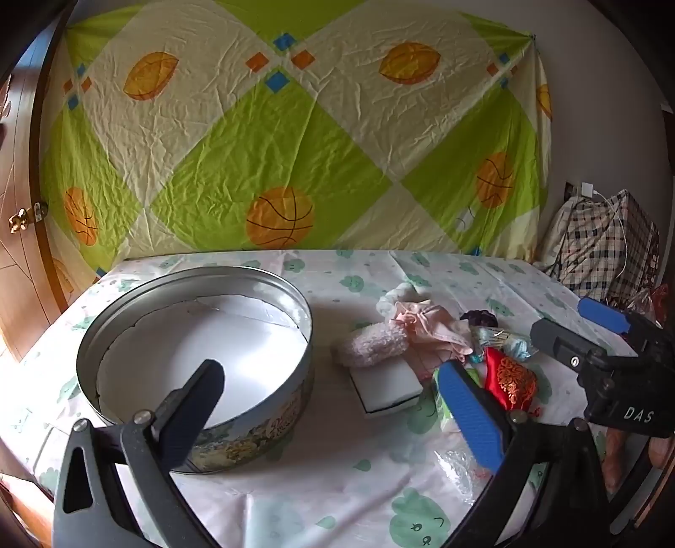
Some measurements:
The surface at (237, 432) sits 14.5 cm from the camera.
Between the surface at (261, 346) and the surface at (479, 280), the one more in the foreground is the surface at (261, 346).
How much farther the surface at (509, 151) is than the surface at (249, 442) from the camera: 32.8 cm.
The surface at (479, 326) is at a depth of 28.7 cm.
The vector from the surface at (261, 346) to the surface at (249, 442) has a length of 13.9 cm.
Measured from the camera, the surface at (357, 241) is 59.1 cm away.
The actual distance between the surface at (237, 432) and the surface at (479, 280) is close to 52.8 cm.
